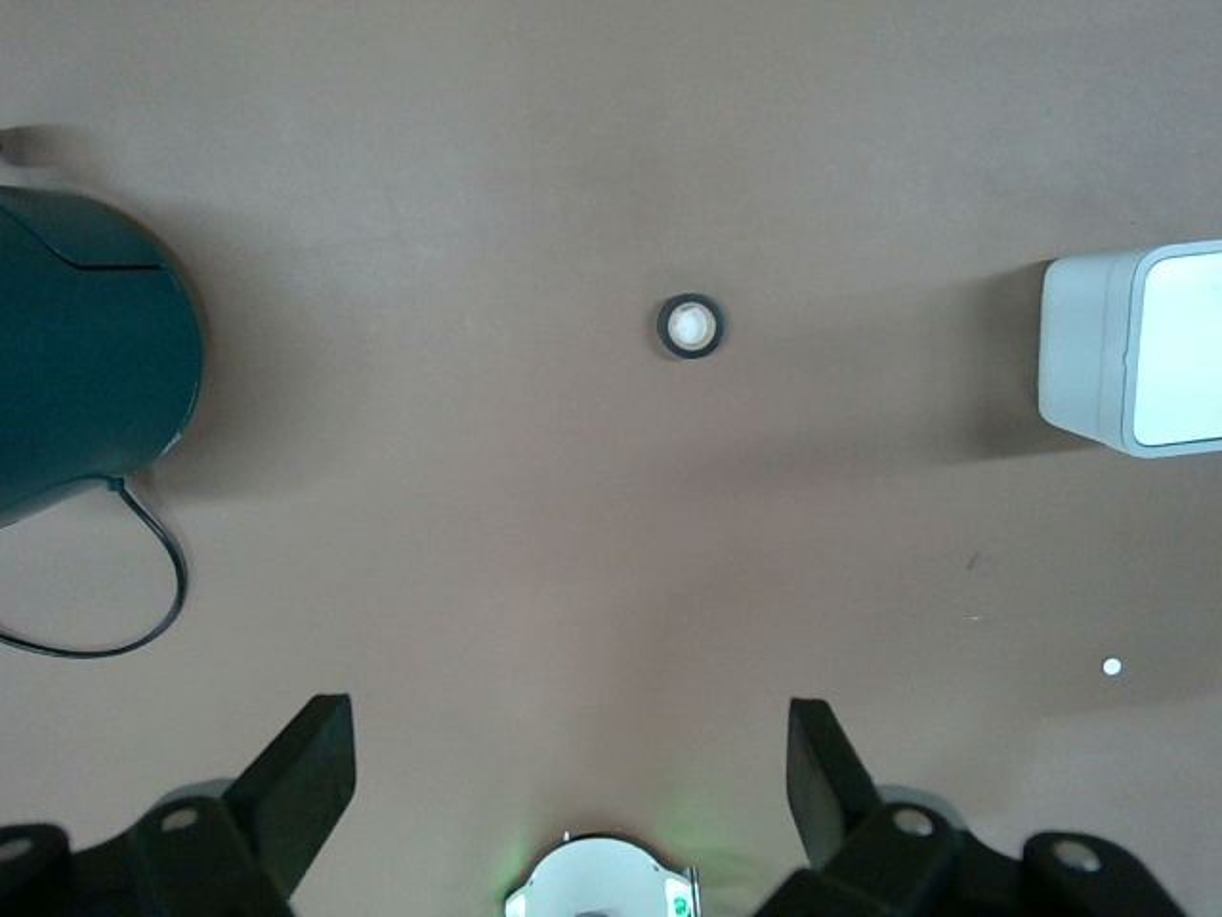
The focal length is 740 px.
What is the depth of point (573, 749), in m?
0.72
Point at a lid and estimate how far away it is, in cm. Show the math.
Position in the image: (1177, 316)
Opposite edges: (1176, 247), (1176, 444)
Size in the image = 444 - 247 = 197 px
True size ≈ 13.6 cm
Distance = focal length × true size / size in the image = 740 × 13.6 / 197 = 51.1 cm
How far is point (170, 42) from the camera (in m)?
0.55
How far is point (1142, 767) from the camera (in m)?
0.74
